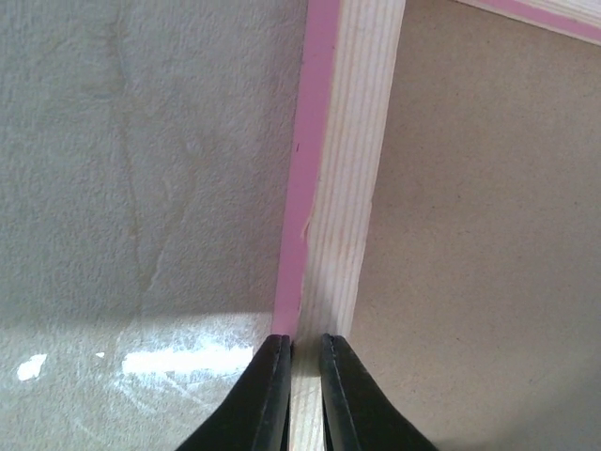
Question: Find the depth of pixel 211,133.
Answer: 9.0 centimeters

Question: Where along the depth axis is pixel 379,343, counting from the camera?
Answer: 11.5 centimeters

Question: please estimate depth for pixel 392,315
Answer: 11.3 centimeters

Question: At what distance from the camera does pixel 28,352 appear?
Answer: 9.0 centimeters

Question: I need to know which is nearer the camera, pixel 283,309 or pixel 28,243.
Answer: pixel 28,243

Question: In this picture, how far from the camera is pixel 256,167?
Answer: 9.6 centimeters

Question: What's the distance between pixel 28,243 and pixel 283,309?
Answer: 6.4 centimeters

